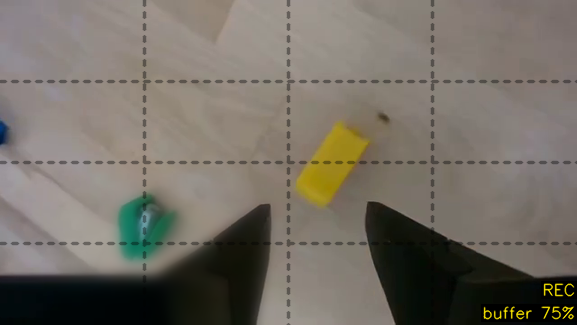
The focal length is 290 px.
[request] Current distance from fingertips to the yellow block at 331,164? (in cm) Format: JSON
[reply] {"value_cm": 2.9}
